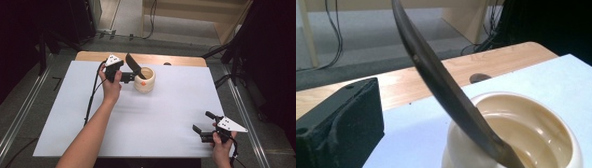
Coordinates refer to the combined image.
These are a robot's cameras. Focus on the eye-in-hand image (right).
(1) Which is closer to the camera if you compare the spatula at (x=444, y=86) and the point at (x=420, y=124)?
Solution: spatula at (x=444, y=86)
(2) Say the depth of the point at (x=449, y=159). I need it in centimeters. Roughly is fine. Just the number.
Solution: 18
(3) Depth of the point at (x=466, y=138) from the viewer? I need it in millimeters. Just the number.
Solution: 158
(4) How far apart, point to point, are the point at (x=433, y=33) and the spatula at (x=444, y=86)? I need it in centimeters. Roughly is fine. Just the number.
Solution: 194
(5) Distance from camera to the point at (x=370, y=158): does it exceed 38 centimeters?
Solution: No
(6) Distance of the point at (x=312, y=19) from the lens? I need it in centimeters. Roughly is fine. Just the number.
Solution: 169
